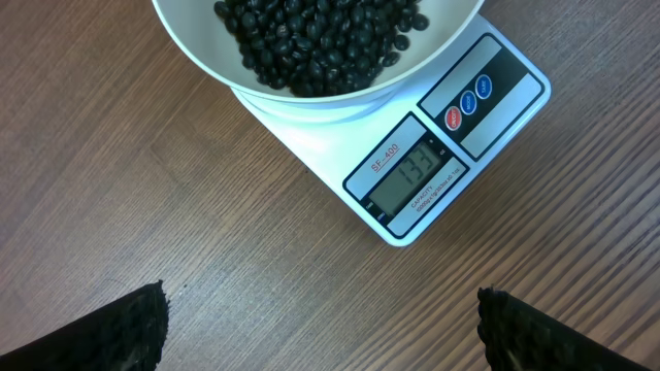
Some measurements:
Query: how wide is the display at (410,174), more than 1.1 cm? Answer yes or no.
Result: Yes
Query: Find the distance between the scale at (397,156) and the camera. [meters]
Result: 0.222 m
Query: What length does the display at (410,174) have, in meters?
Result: 0.051 m
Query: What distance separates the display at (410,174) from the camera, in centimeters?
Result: 22.3 cm
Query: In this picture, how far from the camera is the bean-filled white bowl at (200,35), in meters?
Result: 0.179 m
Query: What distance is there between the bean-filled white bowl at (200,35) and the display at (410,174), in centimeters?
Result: 15.0 cm
